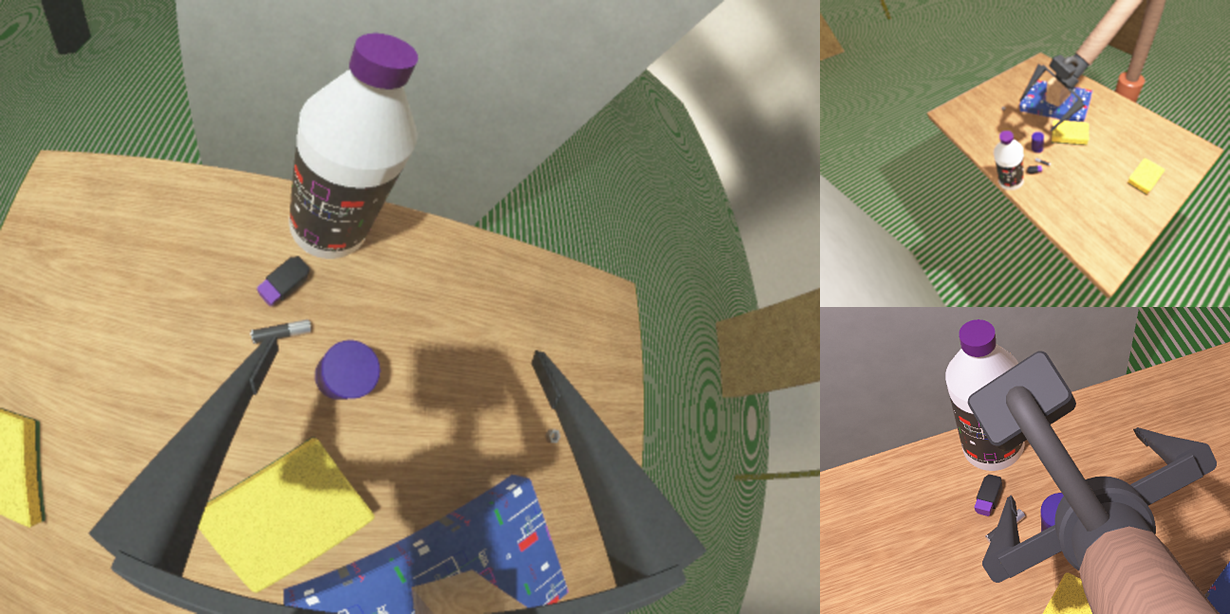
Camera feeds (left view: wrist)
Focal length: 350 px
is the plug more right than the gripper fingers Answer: No.
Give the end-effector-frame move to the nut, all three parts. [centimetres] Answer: 13.3 centimeters right / 16.1 centimeters down / 8.4 centimeters forward.
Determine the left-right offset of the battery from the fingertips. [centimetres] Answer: 9.0 centimeters left.
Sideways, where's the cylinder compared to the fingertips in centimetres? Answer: 3.5 centimeters left.
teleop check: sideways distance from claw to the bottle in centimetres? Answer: 2.6 centimeters left.
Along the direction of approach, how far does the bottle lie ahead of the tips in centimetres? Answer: 5.9 centimeters.
